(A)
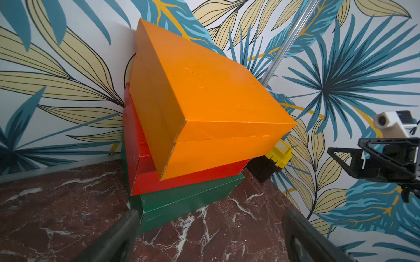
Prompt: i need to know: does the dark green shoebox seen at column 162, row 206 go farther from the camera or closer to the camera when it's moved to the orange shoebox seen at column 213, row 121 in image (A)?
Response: Closer

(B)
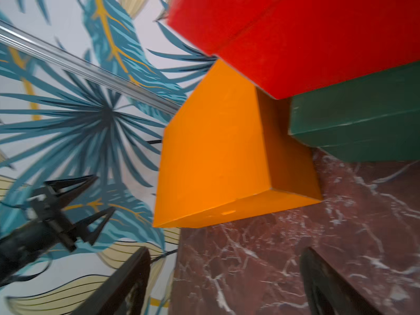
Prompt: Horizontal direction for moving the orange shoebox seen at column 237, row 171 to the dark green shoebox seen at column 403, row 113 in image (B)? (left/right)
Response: Right

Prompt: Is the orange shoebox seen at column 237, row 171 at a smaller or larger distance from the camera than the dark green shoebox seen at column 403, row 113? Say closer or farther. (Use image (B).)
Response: Farther

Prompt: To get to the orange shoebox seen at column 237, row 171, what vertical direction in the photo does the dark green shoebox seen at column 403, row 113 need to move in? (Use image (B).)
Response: Down

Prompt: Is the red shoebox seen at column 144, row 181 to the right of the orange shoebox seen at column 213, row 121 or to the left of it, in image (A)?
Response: Left

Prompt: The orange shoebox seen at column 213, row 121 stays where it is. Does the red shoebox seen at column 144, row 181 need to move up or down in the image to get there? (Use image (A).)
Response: Up

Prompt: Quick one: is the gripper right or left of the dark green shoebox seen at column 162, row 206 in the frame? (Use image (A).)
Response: Right

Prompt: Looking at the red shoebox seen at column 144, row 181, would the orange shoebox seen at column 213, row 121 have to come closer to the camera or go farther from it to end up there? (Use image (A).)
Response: Farther

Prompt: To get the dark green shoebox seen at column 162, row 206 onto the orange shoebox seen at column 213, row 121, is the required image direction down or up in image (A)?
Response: Up

